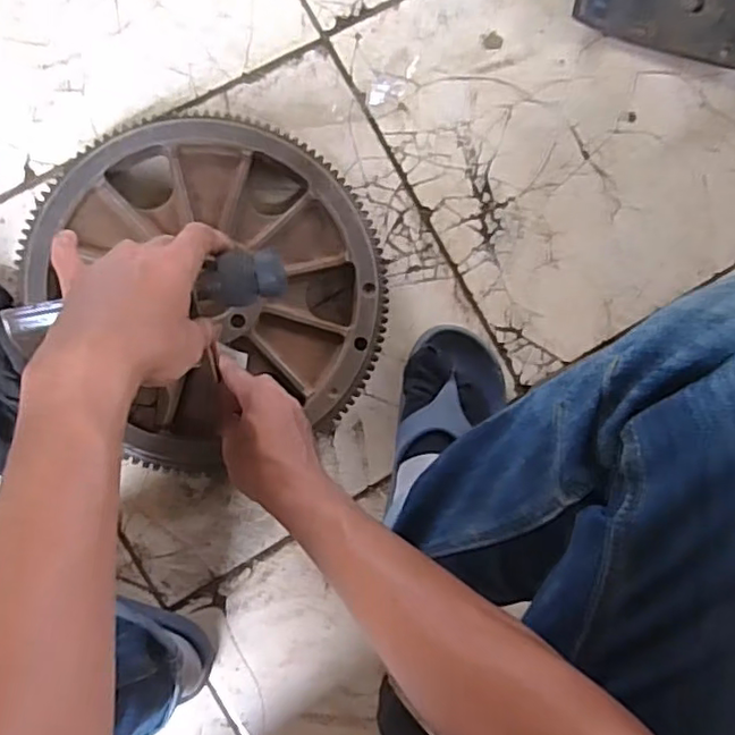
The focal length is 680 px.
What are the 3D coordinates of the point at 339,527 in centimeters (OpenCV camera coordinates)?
(-1.7, 9.6, 40.2)

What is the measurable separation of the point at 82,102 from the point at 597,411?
0.561 m

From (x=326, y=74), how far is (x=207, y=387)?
0.328 metres

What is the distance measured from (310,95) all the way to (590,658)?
0.562 metres

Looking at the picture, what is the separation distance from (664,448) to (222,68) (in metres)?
0.567

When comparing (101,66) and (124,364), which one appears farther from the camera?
(101,66)

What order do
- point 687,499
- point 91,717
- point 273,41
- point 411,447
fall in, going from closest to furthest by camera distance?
1. point 91,717
2. point 687,499
3. point 411,447
4. point 273,41

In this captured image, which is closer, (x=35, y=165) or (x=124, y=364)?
(x=124, y=364)

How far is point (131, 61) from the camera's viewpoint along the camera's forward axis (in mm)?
654

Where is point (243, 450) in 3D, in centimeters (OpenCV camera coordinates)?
(-8.8, 6.0, 47.5)

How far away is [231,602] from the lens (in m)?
0.627

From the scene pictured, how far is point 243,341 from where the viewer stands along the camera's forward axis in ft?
2.000

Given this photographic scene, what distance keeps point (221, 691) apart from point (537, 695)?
0.411 meters

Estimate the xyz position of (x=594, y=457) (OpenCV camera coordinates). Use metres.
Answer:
(0.107, 0.043, 0.324)

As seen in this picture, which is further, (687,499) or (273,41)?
(273,41)

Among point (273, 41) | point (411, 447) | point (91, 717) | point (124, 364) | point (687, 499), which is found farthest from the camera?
point (273, 41)

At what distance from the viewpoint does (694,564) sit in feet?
0.901

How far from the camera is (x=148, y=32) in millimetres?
660

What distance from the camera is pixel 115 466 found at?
29.4 cm

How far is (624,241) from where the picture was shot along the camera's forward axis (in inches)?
28.46

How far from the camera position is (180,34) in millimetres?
664

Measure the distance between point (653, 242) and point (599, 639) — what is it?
52.5 cm

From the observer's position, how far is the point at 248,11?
0.677 m
